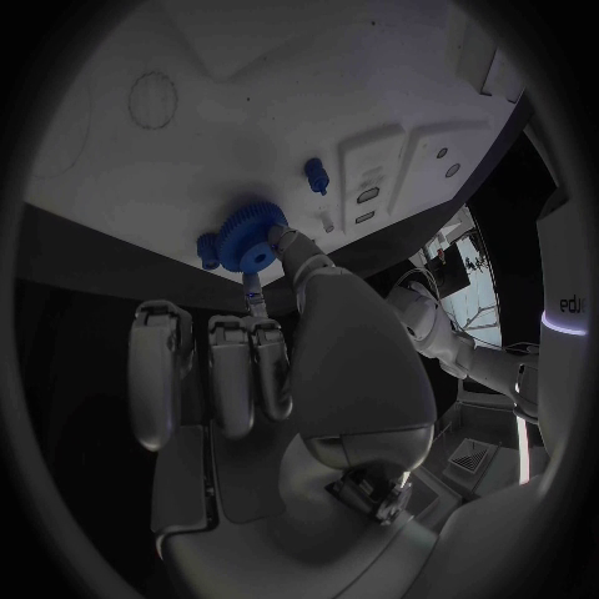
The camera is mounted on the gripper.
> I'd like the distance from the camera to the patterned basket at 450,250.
I can't see the patterned basket here.
> Give the pixel coordinates of a small blue peg.
317,176
> Compute the norm of the vector from pixel 427,149 to pixel 316,136.
0.106 m
> How far are the gear at 247,236 and pixel 271,177 from each other?
0.040 m
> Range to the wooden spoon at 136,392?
There isn't a wooden spoon in this view.
